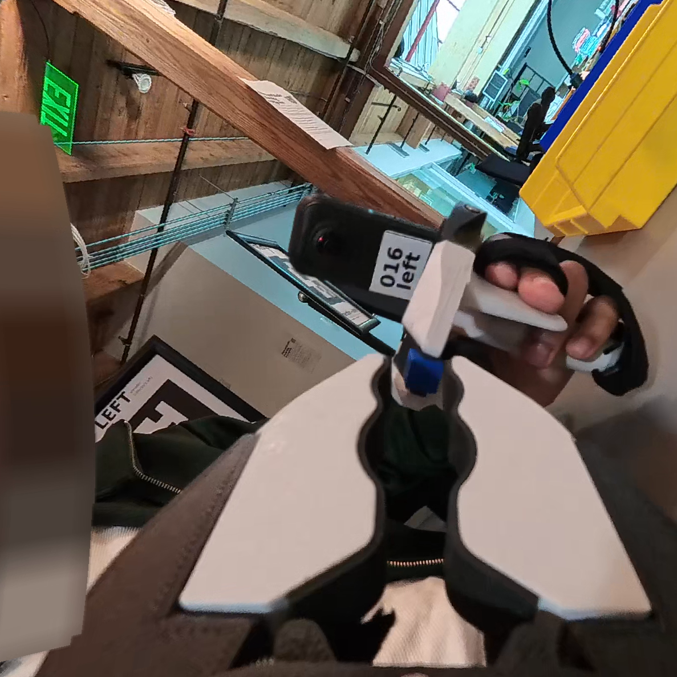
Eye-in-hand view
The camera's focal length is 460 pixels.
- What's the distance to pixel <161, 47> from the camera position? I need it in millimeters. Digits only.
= 2089
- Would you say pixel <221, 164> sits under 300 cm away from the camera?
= no
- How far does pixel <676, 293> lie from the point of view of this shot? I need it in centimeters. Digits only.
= 26
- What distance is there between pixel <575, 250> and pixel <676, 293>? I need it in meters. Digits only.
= 0.32
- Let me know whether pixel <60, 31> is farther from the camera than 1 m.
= yes
